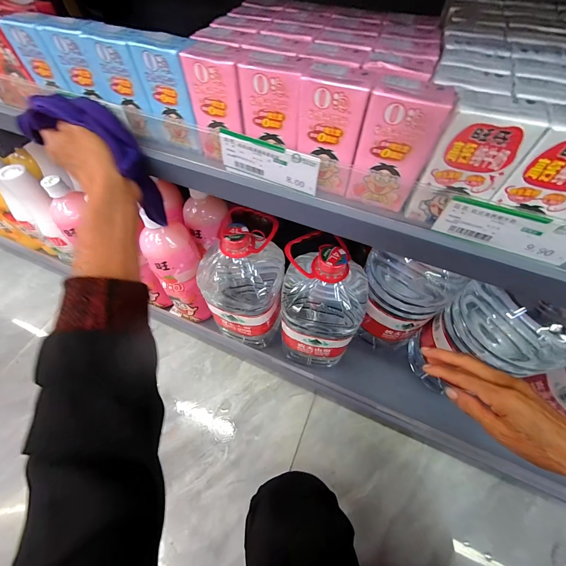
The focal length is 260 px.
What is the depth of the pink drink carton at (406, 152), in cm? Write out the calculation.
Edges: (418, 79), (380, 207)
Real size ~ 10.5 cm
Size in pixels = sqrt((418 - 380)**2 + (207 - 79)**2) = 134 px
Distance from the camera = focal length * real size / size in pixels = 260 * 10.5 / 134 = 20.4 cm
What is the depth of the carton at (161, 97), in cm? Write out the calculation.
Edges: (158, 32), (171, 142)
Real size ~ 10.5 cm
Size in pixels = sqrt((171 - 158)**2 + (142 - 32)**2) = 111 px
Distance from the camera = focal length * real size / size in pixels = 260 * 10.5 / 111 = 24.6 cm
